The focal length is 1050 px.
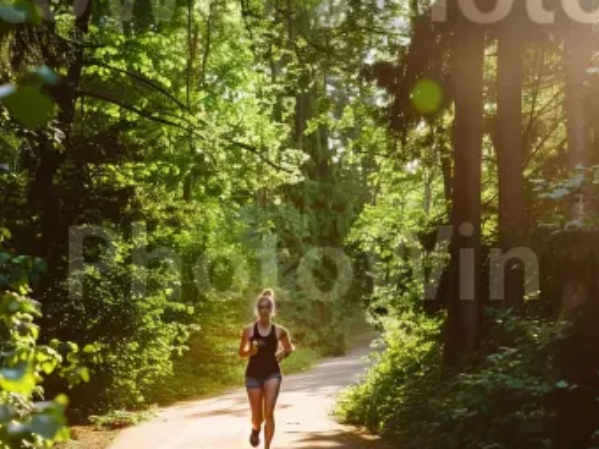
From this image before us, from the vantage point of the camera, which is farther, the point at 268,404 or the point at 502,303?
the point at 502,303

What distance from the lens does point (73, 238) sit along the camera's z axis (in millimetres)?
19033

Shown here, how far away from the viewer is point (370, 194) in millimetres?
52732

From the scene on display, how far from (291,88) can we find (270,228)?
74.3 ft

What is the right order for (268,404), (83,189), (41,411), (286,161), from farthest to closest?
(286,161) → (83,189) → (268,404) → (41,411)

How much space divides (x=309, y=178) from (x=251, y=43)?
3179 centimetres

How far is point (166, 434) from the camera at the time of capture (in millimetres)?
17813

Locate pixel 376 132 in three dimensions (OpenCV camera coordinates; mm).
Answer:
(1649, -1968, 22752)

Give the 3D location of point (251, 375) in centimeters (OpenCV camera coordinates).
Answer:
(-61, 192, 1331)

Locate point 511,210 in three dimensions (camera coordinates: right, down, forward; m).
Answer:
(3.61, -0.24, 17.93)

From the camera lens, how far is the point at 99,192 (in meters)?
18.0

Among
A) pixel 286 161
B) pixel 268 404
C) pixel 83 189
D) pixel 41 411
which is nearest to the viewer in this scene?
pixel 41 411

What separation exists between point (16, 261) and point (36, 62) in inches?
298

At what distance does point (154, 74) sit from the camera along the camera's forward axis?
79.7 feet

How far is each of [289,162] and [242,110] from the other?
27.4ft

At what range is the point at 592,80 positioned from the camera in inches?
398

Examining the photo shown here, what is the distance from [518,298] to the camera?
18.0m

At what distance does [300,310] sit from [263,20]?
104 ft

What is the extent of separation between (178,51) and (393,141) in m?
7.51

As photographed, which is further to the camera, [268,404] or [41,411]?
[268,404]

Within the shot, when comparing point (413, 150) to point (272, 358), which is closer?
point (272, 358)

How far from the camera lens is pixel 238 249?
120 ft

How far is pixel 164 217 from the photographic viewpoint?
20684 millimetres
